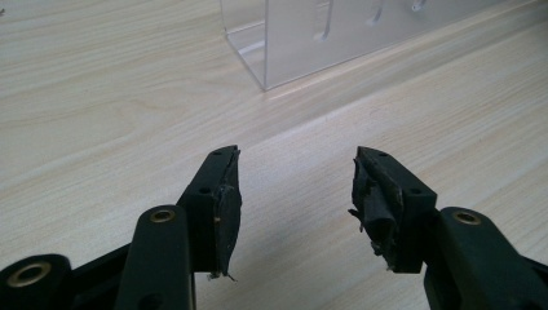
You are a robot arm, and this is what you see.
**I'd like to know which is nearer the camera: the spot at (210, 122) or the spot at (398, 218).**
spot at (398, 218)

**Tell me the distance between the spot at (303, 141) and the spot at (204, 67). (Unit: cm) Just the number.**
8.9

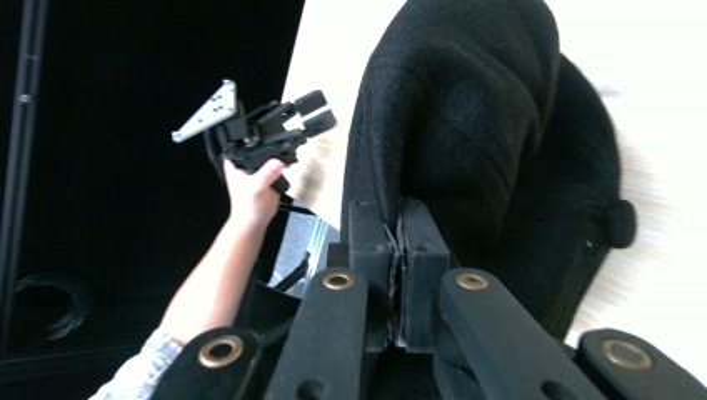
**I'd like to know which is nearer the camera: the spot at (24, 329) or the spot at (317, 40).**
spot at (317, 40)

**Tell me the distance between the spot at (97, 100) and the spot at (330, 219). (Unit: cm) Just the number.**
97.5

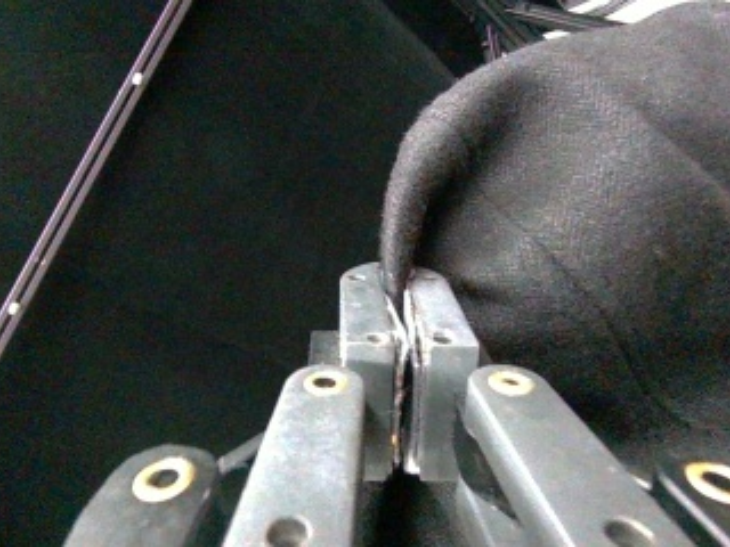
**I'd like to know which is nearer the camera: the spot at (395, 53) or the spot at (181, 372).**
spot at (181, 372)

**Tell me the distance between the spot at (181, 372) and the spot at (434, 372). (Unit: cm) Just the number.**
124.4

